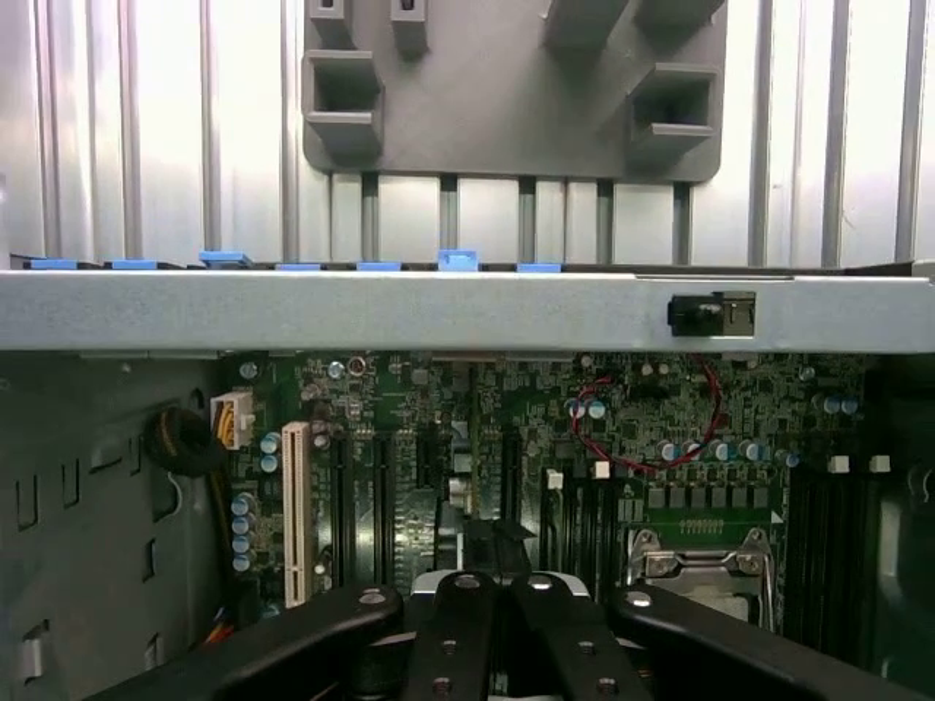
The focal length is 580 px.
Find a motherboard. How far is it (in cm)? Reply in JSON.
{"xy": [640, 466], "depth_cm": 27.8}
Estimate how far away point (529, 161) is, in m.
0.285
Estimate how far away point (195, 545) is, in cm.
25.5
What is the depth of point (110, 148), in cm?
28.3
